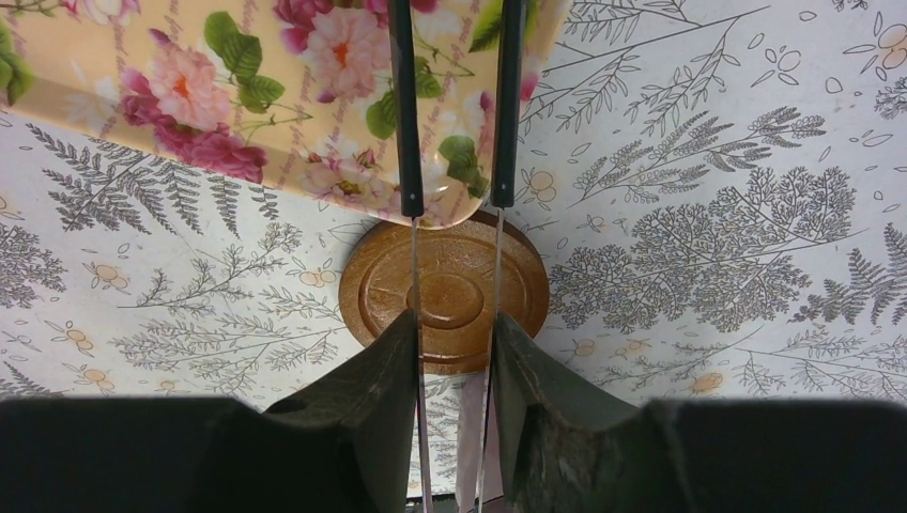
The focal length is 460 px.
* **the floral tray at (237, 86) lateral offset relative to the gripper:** 85 millimetres to the left
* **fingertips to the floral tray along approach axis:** 86 millimetres
